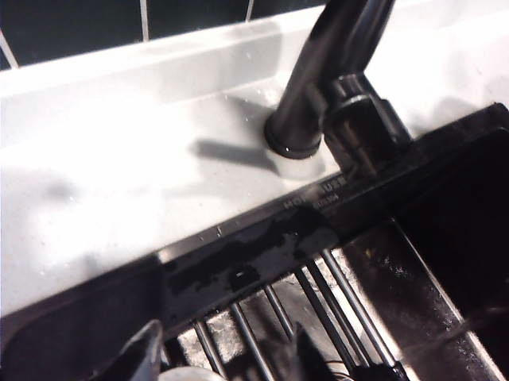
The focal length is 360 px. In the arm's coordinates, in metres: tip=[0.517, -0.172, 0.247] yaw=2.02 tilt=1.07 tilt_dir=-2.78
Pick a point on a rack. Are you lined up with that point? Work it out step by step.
Rack: pixel (318, 302)
Spot straight below the gripper: (207, 378)
Offset right in the image ≈ 0.091 m
Offset up in the image ≈ 0.066 m
Image right, in the arm's axes = (cos(yaw), sin(yaw)) = (cos(2.02), sin(2.02)) = (-0.434, 0.901)
Image up, in the arm's axes = (-sin(yaw), cos(yaw)) = (-0.901, -0.434)
Move = offset right * image right + offset up * image up = 0.091 * (-0.434, 0.901) + 0.066 * (-0.901, -0.434) = (-0.099, 0.053) m
New position = tip + move = (0.517, -0.172) + (-0.099, 0.053) = (0.418, -0.119) m
Length of the move = sqrt((-0.099)^2 + 0.053^2) = 0.112 m
Lined up (within 0.02 m)? 0.112 >= 0.02, so no
